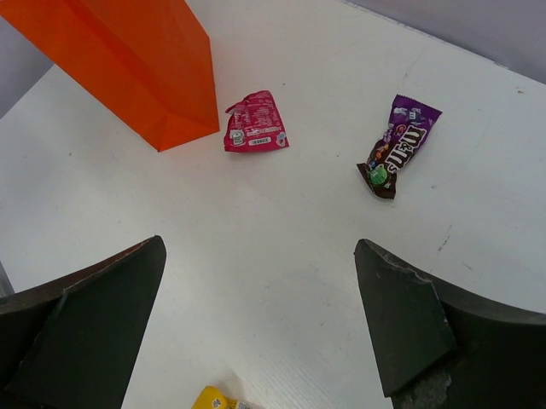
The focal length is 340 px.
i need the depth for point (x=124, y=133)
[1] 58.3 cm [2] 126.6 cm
1
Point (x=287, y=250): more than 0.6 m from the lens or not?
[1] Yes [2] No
2
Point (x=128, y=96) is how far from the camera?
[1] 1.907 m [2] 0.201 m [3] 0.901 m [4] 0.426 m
4
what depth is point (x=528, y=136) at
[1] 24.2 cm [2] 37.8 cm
2
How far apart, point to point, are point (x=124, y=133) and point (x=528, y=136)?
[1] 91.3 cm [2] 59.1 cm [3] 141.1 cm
2
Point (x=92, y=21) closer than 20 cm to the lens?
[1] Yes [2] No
2
